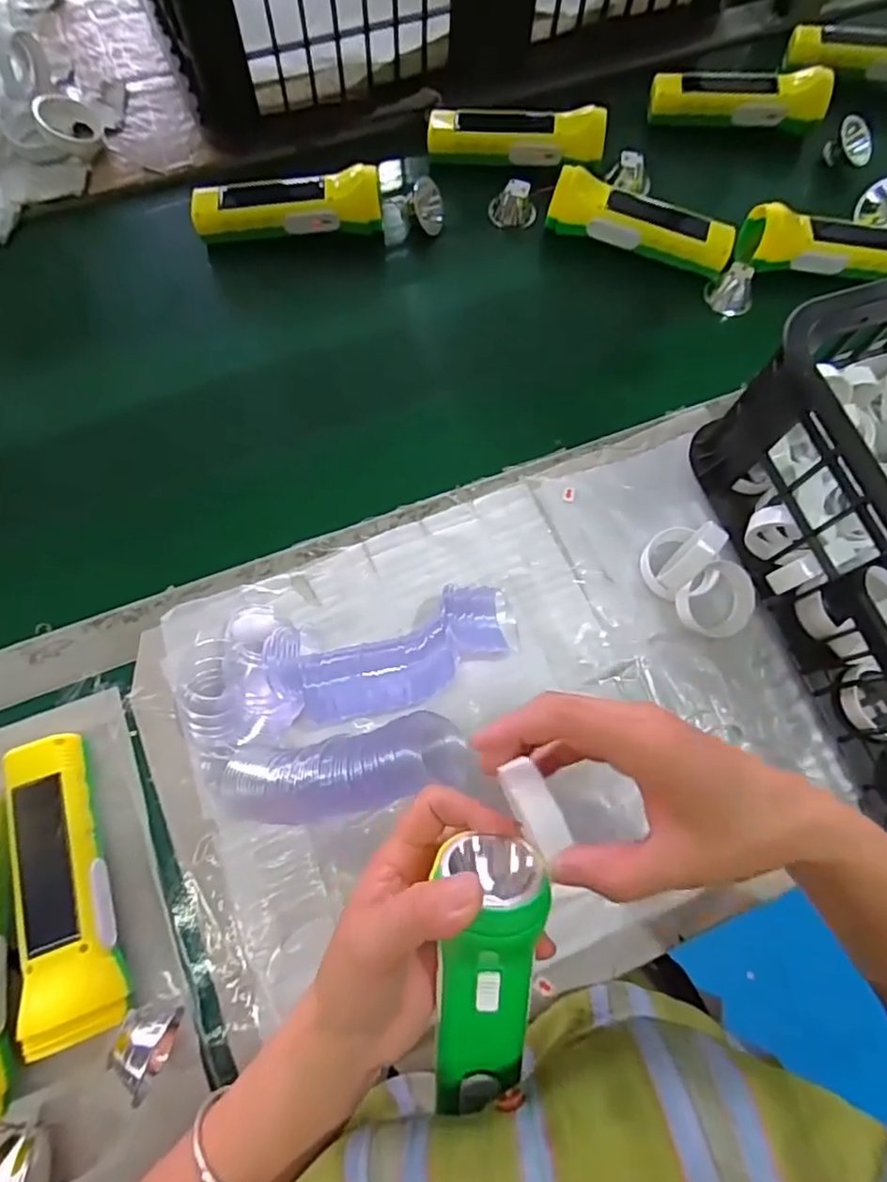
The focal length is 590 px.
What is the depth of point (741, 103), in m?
0.557
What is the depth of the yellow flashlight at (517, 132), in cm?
55.6
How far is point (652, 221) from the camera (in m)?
0.501
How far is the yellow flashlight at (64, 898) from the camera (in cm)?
34.6
